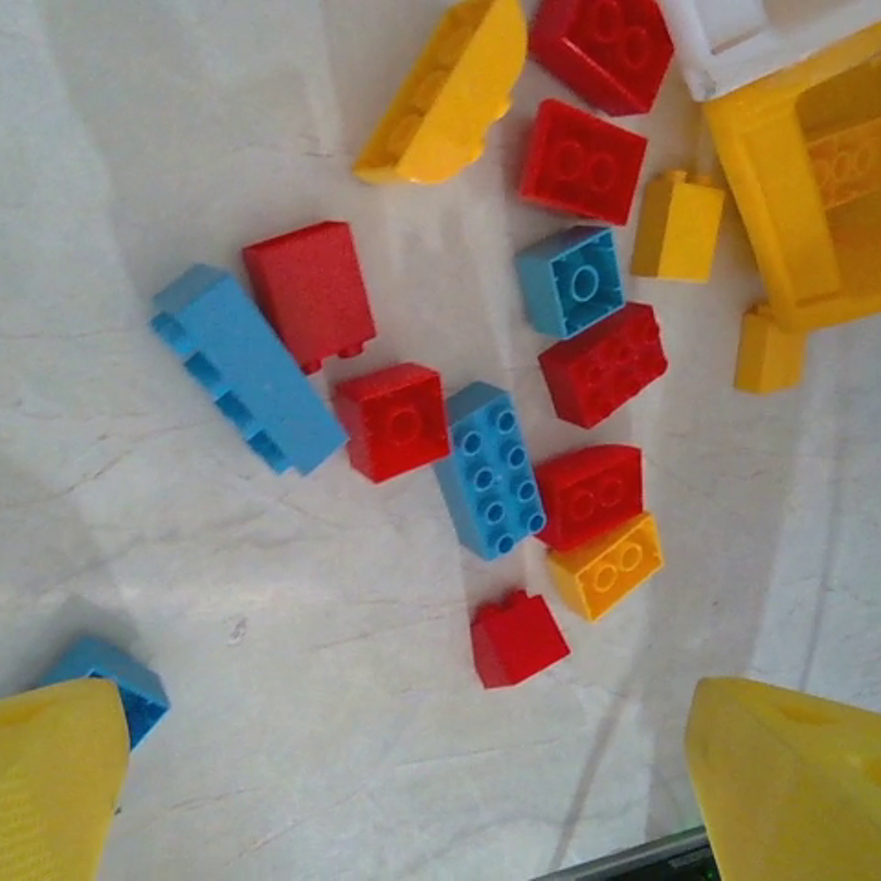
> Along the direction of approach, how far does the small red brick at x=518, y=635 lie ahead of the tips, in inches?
It's 6.8in.
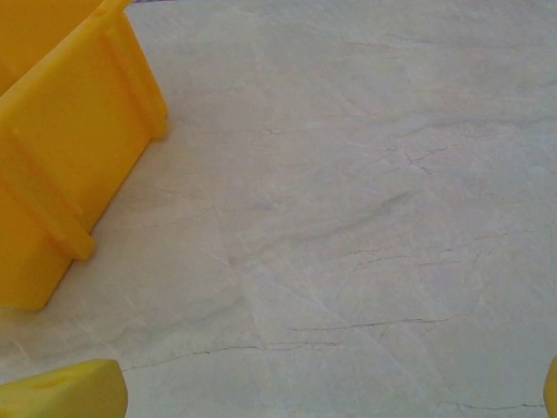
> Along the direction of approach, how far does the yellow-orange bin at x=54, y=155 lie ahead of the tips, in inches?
It's 4.2in.
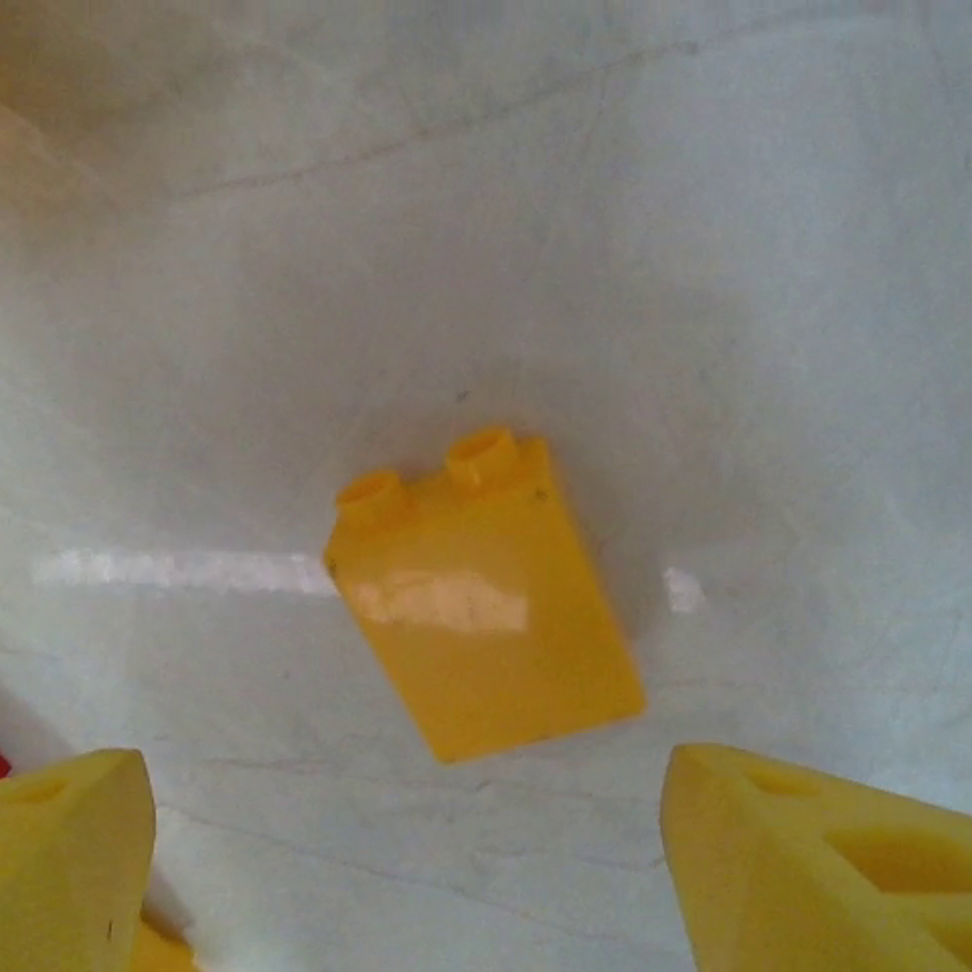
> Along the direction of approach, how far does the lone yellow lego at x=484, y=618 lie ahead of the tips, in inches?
It's 0.7in.
